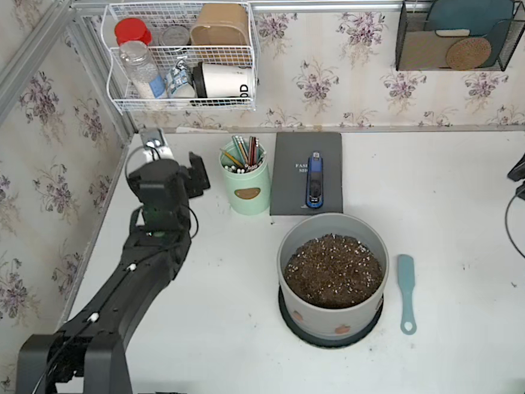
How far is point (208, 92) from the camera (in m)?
0.937
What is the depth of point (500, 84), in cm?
117.2
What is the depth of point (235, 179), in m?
0.965
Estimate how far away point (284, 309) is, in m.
0.854
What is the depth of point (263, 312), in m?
0.890
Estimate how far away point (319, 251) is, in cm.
87.7
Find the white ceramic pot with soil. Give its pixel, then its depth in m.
(332, 267), 0.853 m
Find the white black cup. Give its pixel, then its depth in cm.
(209, 81), 94.4 cm
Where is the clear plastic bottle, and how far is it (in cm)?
(140, 71), 92.6 cm
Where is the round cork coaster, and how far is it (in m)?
(467, 53), 0.991 m
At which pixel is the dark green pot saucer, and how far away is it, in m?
(328, 342), 0.834 m
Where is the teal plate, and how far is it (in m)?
(486, 20), 0.945 m
